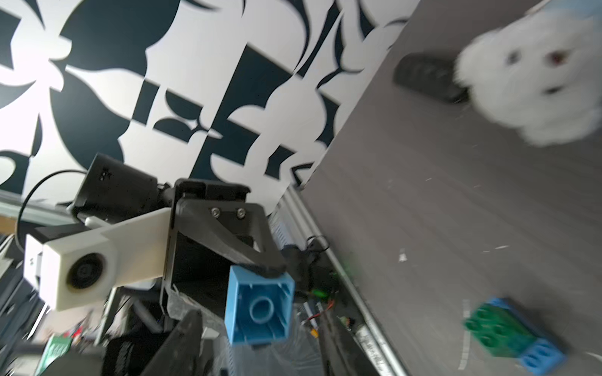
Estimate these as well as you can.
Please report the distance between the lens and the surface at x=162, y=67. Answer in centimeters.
51.3 centimetres.
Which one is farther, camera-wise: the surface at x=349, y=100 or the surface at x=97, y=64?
The surface at x=349, y=100.
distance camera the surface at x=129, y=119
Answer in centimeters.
54.5 centimetres.
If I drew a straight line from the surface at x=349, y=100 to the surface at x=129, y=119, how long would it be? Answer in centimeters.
55.0 centimetres.
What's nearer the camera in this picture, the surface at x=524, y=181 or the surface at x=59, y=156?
The surface at x=524, y=181.
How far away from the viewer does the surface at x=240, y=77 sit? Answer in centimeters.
57.4 centimetres.
